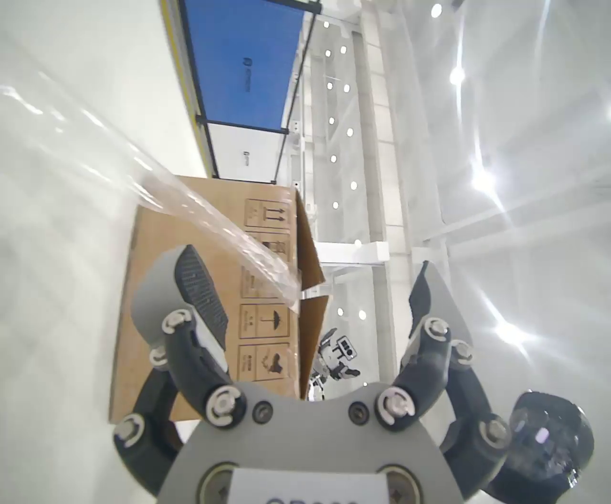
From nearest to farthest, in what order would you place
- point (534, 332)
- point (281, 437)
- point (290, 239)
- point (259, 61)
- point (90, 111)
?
point (281, 437)
point (90, 111)
point (290, 239)
point (259, 61)
point (534, 332)

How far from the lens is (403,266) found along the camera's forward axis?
215.48 inches

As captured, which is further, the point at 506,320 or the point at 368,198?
the point at 368,198

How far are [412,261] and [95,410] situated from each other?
19.452 feet

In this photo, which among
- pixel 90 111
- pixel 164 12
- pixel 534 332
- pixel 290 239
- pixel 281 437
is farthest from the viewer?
pixel 534 332

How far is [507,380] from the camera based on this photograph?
3.83 metres

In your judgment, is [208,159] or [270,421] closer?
[270,421]

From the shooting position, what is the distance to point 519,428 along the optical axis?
0.48 metres

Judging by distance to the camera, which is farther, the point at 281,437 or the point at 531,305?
the point at 531,305

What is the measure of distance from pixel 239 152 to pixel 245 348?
3728mm

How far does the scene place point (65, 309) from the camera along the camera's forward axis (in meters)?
0.14

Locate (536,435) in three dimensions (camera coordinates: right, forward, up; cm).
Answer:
(49.5, 43.7, -40.7)

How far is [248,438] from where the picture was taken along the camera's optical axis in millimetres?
52

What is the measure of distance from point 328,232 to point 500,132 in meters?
4.51

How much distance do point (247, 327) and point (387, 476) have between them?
18.8 cm

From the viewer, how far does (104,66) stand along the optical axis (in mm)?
153

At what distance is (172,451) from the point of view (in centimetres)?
6.3

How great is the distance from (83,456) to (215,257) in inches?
6.92

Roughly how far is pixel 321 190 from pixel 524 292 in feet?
17.91

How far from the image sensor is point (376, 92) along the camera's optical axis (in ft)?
18.85

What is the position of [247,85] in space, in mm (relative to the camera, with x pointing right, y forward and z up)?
(-685, 2368, 1773)

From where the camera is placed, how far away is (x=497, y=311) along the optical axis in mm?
4057

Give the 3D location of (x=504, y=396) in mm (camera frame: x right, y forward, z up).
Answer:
(3476, 3843, -2638)
